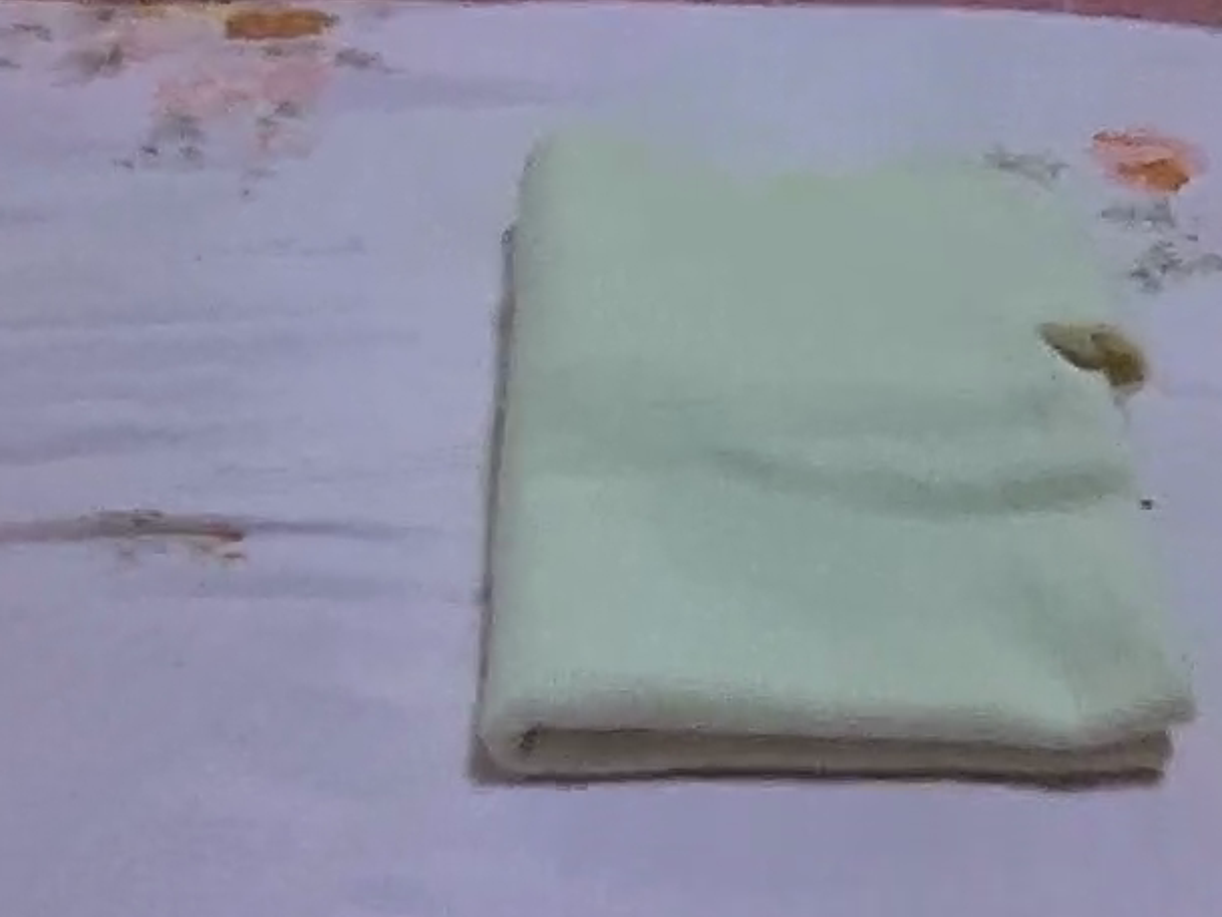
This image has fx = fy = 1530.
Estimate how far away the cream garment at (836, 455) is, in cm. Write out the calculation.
Actual size ≈ 19.2 cm
Edges: (493, 454), (1131, 456)
Apparent size = √((1131 - 493)² + (456 - 454)²) = 638 px
Depth = focal length × actual size / apparent size = 1530 × 19.2 / 638 = 46.0 cm
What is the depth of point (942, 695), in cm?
38.9
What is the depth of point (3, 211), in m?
0.608
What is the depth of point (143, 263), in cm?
58.0
